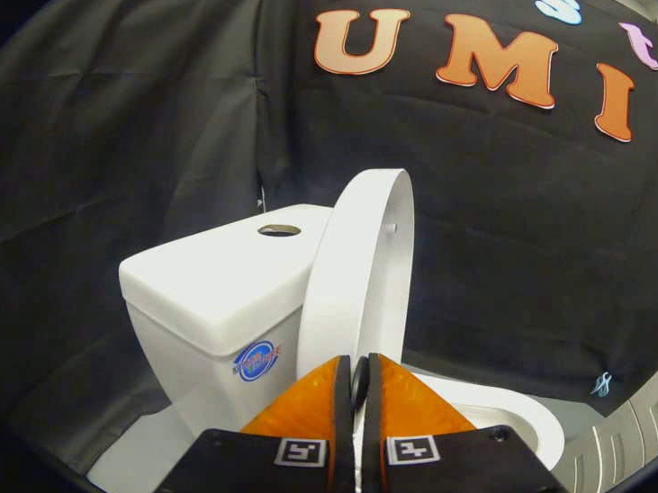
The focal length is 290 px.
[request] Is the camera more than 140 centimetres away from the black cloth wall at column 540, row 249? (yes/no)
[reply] no
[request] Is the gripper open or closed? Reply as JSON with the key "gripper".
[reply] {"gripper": "closed"}
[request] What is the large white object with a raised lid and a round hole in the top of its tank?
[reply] A toilet
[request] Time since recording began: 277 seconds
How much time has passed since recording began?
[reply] 277 seconds
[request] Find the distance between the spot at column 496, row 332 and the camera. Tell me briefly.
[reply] The spot at column 496, row 332 sits about 92.9 centimetres away.
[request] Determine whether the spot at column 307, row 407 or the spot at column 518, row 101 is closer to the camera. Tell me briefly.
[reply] The spot at column 307, row 407 is the nearer one.
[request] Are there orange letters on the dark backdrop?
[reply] Yes, there are.
